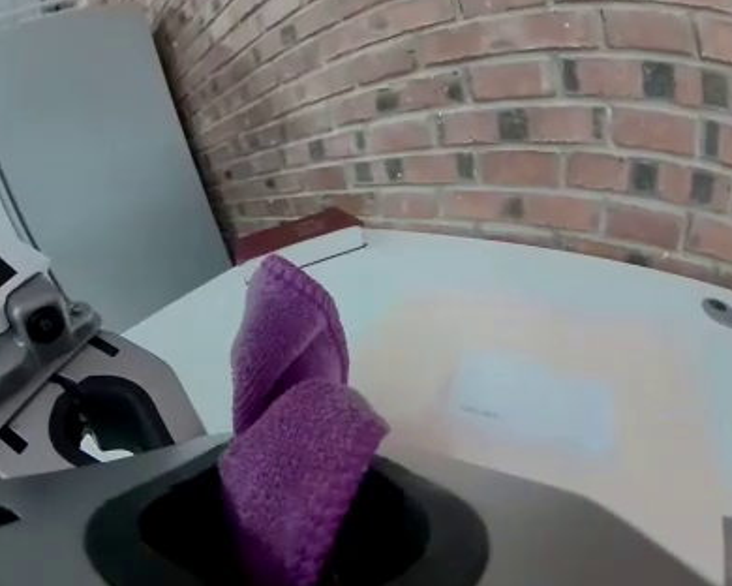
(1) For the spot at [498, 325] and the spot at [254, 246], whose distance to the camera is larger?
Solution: spot at [254, 246]
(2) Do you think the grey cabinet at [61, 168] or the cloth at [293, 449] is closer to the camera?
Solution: cloth
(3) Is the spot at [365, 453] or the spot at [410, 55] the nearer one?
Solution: spot at [365, 453]
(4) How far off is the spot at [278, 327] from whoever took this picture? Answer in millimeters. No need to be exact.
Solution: 76
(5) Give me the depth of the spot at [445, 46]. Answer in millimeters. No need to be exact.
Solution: 341
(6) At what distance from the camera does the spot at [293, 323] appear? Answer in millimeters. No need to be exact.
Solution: 77
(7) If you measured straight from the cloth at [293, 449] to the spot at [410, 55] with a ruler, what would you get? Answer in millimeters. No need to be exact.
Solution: 514
